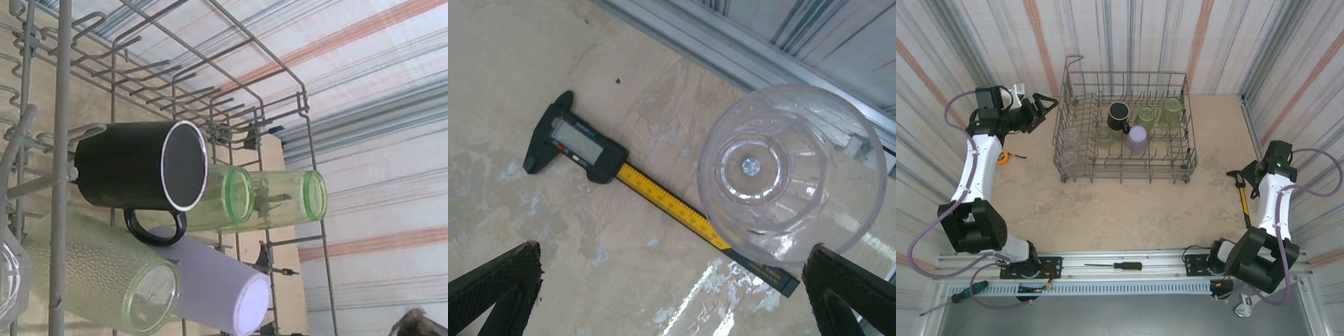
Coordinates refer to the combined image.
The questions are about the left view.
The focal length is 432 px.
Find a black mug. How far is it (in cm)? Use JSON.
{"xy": [140, 164], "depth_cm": 35.6}
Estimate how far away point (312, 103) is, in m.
0.841
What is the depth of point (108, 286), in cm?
29.5
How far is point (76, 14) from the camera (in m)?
0.525
